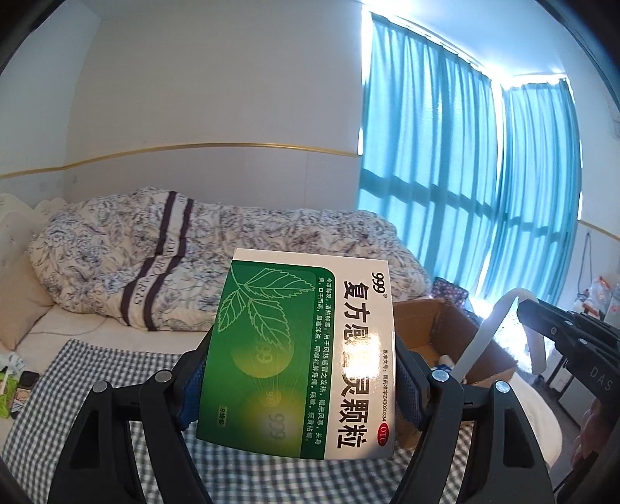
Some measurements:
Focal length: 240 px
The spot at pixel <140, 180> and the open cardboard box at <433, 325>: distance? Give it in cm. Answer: 156.8 centimeters
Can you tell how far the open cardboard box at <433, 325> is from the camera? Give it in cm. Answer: 54.2 centimeters
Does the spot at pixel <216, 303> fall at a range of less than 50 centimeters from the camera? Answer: no
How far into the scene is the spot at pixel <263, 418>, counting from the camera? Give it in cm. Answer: 7.1 centimeters
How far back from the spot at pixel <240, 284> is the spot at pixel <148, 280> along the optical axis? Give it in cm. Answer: 57.0 centimeters
